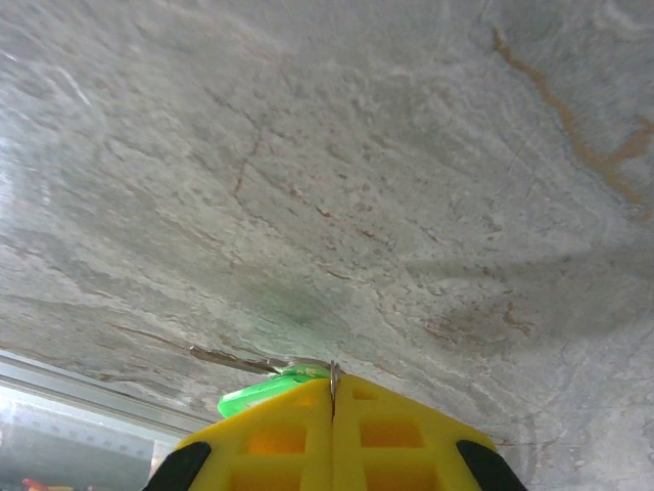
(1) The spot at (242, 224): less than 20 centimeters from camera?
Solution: Yes
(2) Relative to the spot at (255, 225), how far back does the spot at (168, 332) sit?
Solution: 4.5 centimeters
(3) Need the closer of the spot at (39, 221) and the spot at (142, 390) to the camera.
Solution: The spot at (39, 221)
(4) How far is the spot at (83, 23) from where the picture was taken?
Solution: 6.2 centimeters
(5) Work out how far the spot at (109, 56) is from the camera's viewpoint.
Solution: 6.6 centimeters
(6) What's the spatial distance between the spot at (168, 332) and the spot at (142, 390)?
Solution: 6.6 centimeters
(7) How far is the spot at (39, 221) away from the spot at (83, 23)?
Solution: 6.0 centimeters
